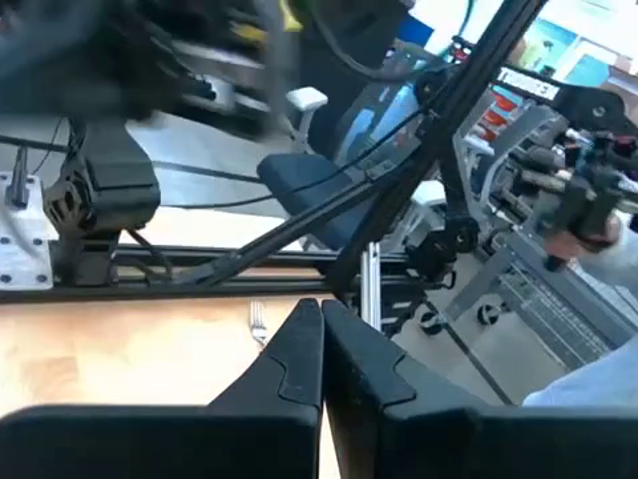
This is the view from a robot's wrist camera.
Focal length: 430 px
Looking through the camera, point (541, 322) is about 195 cm away.
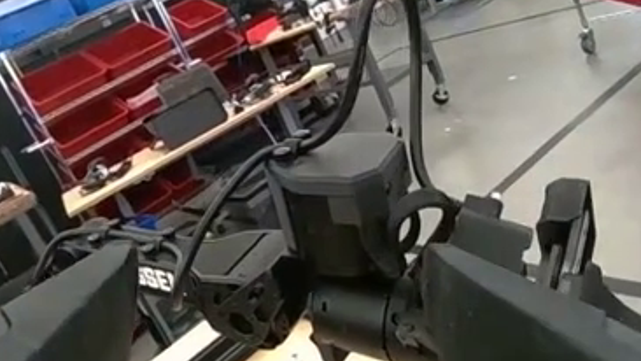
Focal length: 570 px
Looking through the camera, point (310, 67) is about 362 cm away.
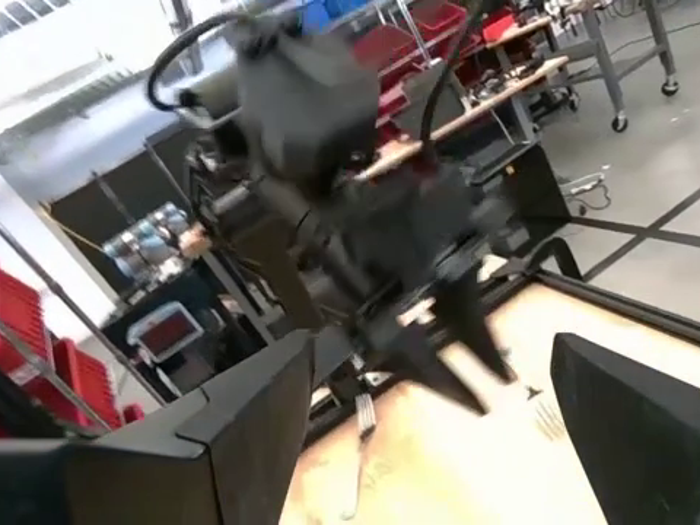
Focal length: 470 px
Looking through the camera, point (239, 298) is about 283 cm away.
